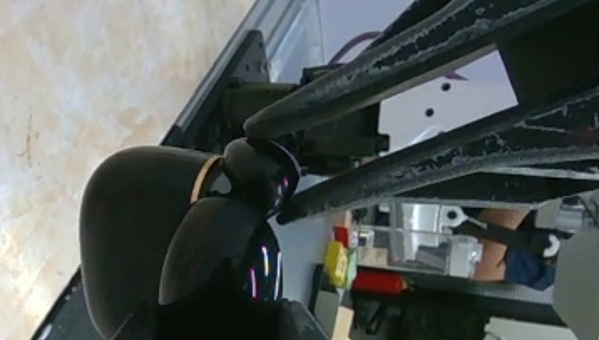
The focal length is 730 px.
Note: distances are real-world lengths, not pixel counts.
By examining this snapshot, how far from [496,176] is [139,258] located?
89mm

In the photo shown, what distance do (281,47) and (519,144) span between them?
0.666 m

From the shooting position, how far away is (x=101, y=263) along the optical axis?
146 millimetres

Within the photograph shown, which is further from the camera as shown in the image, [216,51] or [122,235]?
[216,51]

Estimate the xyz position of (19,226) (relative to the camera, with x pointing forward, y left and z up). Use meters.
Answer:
(0.377, 0.152, -0.030)

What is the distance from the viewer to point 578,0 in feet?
0.434

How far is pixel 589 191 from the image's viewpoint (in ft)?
0.596

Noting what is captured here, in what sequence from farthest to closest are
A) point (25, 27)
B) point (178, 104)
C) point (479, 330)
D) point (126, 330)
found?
point (479, 330) → point (178, 104) → point (25, 27) → point (126, 330)

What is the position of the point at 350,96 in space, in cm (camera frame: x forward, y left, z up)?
(14.0, -0.9, 1.4)

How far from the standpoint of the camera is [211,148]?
23.93 inches

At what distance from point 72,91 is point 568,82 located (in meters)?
0.329

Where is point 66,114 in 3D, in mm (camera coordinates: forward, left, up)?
(413, 136, 32)

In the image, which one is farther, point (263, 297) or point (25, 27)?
point (25, 27)

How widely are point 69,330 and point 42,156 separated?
0.112 metres

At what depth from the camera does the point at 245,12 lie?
0.683 metres

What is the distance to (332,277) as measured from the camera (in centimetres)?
103.6

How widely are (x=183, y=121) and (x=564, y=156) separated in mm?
459

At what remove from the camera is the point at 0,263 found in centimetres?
36.4

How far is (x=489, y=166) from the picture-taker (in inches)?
5.37

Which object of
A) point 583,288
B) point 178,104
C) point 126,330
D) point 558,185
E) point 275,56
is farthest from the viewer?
point 583,288

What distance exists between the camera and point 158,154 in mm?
146

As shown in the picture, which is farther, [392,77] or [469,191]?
[469,191]

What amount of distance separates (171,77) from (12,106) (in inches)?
7.38
